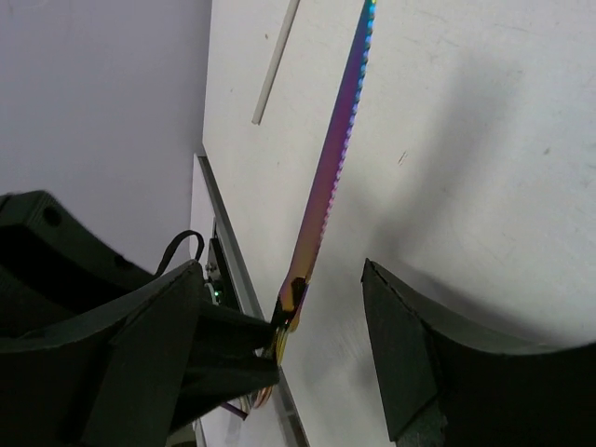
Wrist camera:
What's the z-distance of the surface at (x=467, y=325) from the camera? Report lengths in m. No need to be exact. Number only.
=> 0.08
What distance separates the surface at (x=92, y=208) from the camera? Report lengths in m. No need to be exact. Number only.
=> 0.63
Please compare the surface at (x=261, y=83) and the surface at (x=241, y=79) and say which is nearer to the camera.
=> surface at (x=261, y=83)
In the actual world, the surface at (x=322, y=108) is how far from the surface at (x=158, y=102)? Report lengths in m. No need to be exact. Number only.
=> 0.44
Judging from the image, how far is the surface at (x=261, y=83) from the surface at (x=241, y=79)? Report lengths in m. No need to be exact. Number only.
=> 0.06
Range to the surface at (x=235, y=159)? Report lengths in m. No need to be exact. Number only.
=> 0.40
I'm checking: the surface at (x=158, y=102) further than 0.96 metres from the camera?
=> no
